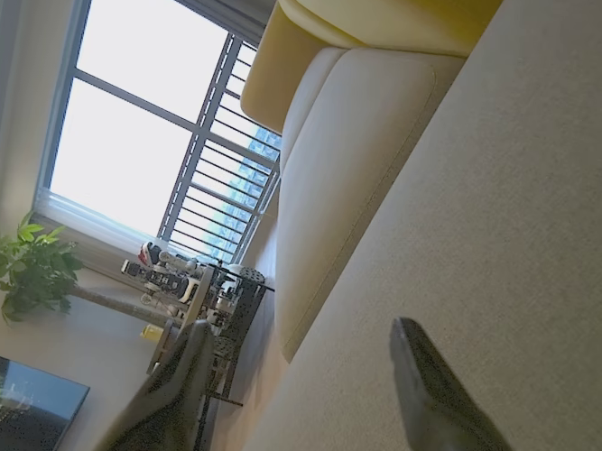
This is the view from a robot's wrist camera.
Q: What's the range from the camera to the spot at (151,284)?
A: The spot at (151,284) sits about 3.19 meters away.
Q: How far off is the spot at (208,197) from whoever took this picture?
A: Depth: 4.40 meters.
Q: What depth does the camera see the spot at (278,80) at?
A: The depth is 2.92 meters.
Q: Am I right that the spot at (310,43) is closer to the camera than the spot at (70,152), or not? Write 1 for yes and 0 for no.
A: 1
Q: Does the spot at (237,284) lie beyond 6 meters of the camera? Write 1 for yes and 0 for no.
A: 0
Q: What's the depth of the spot at (449,34) in this frame?
A: Approximately 0.62 meters.
Q: Measure how far the spot at (208,197) and the spot at (237,284) are from each other.
A: Around 1.36 meters.
